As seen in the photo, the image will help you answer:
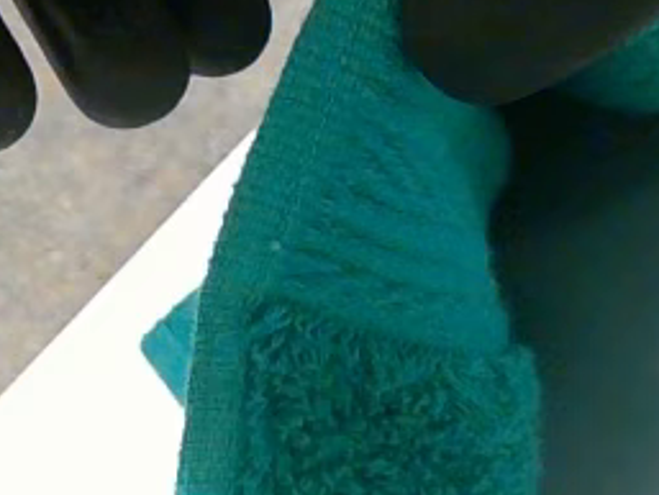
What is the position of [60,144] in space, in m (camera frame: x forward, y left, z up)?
(0.599, 0.164, 0.062)

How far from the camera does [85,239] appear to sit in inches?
24.29

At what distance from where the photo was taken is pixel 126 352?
0.500 meters

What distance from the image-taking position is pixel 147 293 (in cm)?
54.4

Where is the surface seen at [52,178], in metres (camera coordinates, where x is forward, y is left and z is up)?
(0.602, 0.169, 0.042)

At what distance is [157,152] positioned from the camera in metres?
0.618

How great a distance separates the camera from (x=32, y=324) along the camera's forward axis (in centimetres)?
61.9

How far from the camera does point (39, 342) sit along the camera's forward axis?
0.622 metres

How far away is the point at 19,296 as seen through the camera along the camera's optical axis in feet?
2.010

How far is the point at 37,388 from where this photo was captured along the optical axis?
1.865 ft

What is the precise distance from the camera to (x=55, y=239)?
2.005ft
